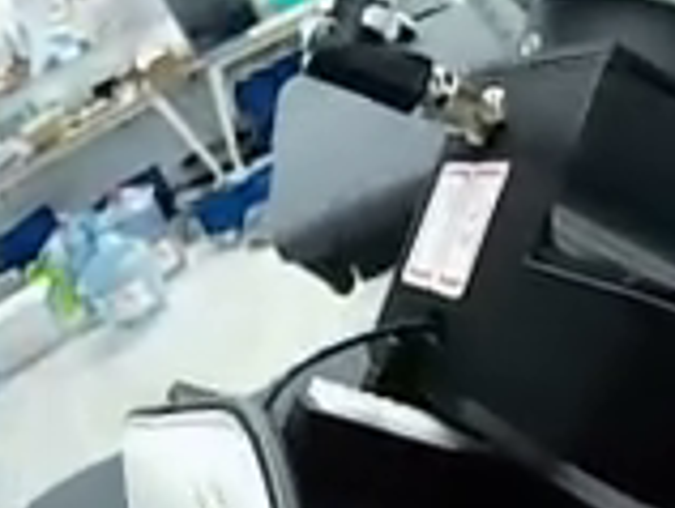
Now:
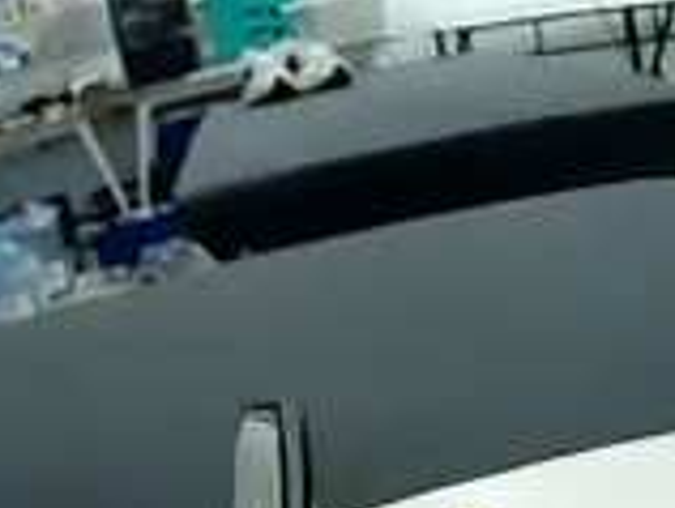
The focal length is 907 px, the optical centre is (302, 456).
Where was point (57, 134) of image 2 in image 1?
[134, 113]
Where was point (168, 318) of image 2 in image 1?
hidden
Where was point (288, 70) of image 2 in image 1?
hidden
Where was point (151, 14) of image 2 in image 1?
out of view
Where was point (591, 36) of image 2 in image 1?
out of view
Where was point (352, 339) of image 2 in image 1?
hidden
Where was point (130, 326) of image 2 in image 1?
hidden
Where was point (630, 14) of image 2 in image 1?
out of view
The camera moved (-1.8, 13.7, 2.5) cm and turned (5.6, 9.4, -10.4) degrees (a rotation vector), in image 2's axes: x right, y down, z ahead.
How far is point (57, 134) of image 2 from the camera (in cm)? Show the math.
In image 1: (134, 113)
Lens distortion: too large to triangulate
Depth by eye ≈ 438.5 cm
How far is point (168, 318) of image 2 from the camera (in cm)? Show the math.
In image 1: hidden, so can't triangulate
Depth by eye ≈ 60.1 cm
